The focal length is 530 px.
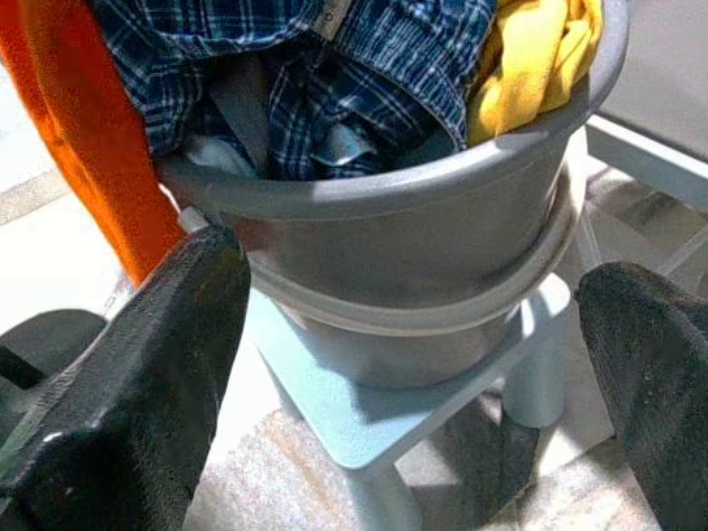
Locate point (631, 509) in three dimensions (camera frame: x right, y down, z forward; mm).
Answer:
(364, 320, 673)

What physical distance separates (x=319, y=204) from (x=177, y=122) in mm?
80

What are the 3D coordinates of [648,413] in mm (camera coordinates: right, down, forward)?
(45, 23, 79)

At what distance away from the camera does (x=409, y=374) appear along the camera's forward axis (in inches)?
18.91

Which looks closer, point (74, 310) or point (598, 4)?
point (598, 4)

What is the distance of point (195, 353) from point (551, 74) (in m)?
0.220

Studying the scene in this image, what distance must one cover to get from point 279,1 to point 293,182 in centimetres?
7.6

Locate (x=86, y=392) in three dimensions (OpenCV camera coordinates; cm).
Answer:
(-3.1, 1.5, 6.2)

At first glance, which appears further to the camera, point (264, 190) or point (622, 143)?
point (622, 143)

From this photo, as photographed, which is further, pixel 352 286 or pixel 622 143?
pixel 622 143

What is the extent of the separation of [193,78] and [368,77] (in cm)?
8.1

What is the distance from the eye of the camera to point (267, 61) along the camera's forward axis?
258mm

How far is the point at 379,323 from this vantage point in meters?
0.309

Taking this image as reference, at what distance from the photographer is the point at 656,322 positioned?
0.076 m

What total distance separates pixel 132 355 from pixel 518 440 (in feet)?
2.568

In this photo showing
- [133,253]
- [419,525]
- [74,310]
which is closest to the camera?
[133,253]

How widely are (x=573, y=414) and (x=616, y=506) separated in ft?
0.428

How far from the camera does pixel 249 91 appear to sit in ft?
0.849

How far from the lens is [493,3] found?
0.807 feet

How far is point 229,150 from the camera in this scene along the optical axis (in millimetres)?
264

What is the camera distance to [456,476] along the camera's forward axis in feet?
2.446

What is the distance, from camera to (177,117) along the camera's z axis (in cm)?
25.0

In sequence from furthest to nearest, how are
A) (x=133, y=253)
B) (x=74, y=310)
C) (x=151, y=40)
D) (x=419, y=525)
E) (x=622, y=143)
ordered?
(x=74, y=310) → (x=419, y=525) → (x=622, y=143) → (x=133, y=253) → (x=151, y=40)
